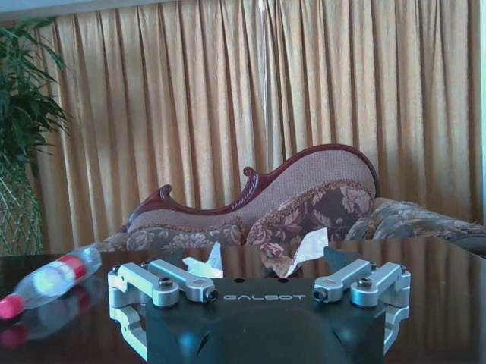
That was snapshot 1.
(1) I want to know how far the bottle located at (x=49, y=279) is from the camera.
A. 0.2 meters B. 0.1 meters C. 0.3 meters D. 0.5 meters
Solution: D
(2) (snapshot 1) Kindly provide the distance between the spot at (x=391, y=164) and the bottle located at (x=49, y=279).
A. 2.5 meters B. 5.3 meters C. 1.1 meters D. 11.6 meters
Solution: A
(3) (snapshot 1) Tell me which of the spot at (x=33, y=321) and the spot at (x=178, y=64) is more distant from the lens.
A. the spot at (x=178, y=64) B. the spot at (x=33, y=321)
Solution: A
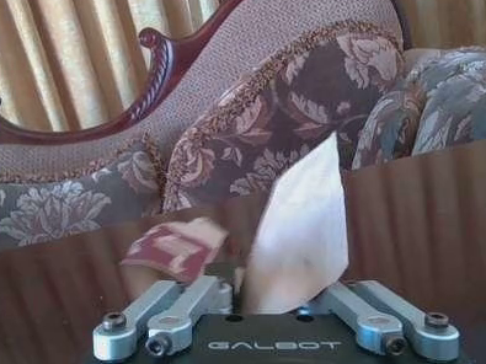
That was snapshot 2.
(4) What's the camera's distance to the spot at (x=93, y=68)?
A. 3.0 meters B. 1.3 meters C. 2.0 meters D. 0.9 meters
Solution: C
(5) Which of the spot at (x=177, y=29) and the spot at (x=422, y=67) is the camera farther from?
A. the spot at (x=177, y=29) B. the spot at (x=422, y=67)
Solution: A
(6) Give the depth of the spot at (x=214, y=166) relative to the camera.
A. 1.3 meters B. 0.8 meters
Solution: A
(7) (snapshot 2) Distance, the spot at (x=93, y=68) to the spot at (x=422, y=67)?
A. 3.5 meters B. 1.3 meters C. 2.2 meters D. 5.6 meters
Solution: B
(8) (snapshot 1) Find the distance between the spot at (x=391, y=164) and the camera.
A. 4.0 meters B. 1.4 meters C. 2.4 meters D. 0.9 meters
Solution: C
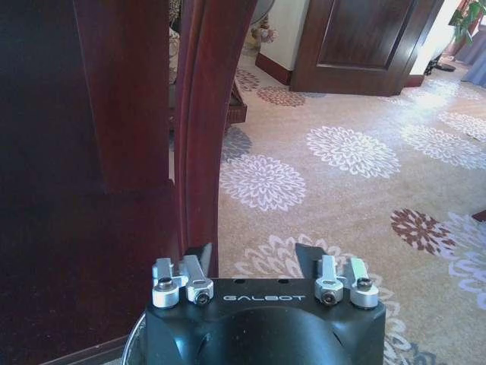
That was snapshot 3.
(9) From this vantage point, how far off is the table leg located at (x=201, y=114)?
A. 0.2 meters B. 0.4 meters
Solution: B
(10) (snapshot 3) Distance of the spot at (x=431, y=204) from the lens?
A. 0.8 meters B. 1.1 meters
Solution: B
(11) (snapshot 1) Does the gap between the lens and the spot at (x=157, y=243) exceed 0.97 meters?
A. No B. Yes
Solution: B
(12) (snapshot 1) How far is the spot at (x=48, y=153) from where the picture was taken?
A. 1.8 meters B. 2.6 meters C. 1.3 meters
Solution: B
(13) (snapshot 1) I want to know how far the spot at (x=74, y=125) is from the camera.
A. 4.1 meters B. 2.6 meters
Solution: B
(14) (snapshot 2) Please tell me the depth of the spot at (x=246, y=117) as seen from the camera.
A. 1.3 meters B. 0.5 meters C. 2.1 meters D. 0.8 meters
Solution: A
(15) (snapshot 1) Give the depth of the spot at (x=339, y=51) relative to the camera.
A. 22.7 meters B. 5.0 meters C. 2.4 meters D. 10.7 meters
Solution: C
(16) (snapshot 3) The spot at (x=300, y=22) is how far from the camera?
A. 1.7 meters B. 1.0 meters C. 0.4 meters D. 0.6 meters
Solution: A
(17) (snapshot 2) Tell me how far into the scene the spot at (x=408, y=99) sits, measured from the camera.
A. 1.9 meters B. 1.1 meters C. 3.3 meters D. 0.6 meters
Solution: B
